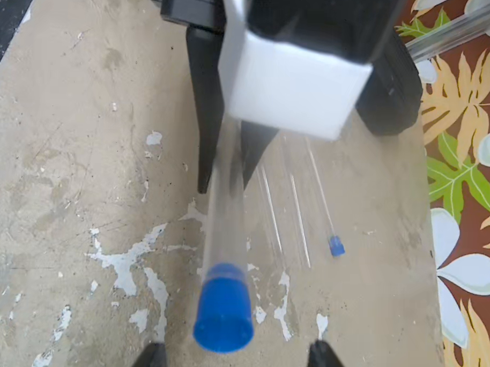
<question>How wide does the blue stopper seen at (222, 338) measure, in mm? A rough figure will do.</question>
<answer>15</answer>
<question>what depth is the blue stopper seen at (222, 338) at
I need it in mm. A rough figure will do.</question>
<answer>97</answer>
